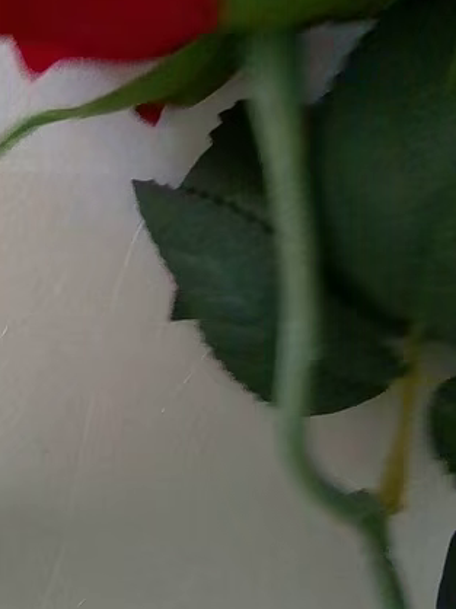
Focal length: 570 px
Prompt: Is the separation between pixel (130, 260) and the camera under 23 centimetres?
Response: yep

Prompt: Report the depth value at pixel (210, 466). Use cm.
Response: ~11.9 centimetres

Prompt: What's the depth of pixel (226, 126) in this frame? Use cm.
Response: ~9.9 centimetres

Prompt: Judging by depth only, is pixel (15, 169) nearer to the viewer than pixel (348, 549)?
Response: yep

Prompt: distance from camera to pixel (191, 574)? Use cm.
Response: ~12.2 centimetres

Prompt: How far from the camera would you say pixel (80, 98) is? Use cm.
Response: ~10.4 centimetres

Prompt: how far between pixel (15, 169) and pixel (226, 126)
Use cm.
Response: ~4.1 centimetres

